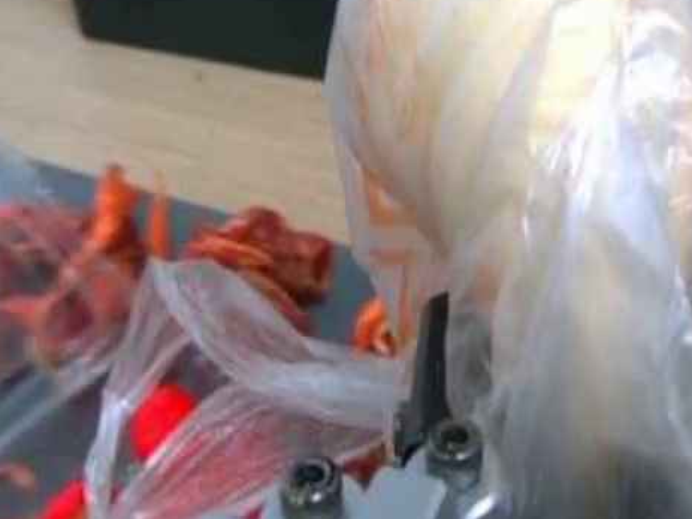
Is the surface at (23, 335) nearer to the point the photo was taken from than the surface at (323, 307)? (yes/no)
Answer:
yes
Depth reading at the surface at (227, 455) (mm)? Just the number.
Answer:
245
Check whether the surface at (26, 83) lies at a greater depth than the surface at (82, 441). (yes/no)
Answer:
yes
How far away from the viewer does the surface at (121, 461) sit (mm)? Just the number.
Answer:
284
